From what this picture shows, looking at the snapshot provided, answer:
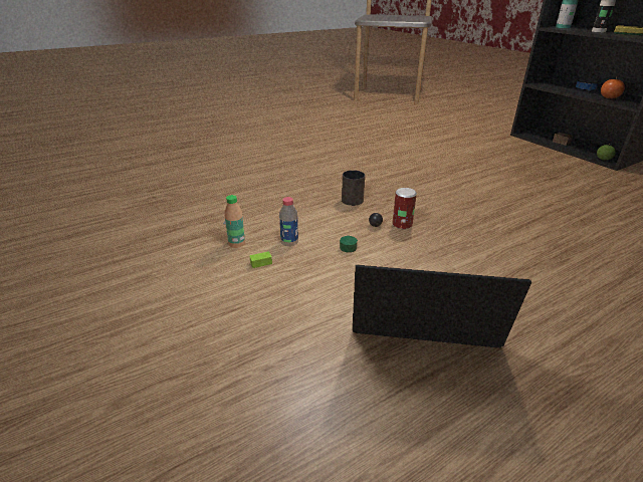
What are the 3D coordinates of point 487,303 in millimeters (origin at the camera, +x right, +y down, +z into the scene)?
(337, 127, 875)

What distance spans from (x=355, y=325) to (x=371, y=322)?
1.54 inches

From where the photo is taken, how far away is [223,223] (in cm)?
142.0

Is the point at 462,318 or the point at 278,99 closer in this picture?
the point at 462,318

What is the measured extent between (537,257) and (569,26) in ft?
4.14

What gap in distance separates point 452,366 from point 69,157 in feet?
6.01

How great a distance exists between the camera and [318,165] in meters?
1.85

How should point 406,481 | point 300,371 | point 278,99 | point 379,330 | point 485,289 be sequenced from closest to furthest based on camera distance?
point 406,481, point 485,289, point 300,371, point 379,330, point 278,99

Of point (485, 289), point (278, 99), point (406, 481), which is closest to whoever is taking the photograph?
point (406, 481)

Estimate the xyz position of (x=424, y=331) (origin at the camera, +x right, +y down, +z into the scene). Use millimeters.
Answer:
(230, 203, 961)

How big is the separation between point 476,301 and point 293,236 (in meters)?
0.60

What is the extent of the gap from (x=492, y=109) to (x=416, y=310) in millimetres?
2088

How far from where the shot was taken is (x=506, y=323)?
2.972ft

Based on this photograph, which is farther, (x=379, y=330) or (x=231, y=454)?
(x=379, y=330)

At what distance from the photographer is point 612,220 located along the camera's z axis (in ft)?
4.78

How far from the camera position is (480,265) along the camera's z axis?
1.23 meters

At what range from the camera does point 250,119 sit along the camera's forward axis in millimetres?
2398

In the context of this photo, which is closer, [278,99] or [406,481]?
[406,481]

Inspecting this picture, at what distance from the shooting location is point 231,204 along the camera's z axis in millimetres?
1238

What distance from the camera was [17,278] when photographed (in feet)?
3.84

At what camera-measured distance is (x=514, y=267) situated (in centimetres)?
122.4

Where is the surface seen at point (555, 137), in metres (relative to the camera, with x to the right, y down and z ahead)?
(1.117, -0.497, 2.062)

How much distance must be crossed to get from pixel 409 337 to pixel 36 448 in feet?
2.46
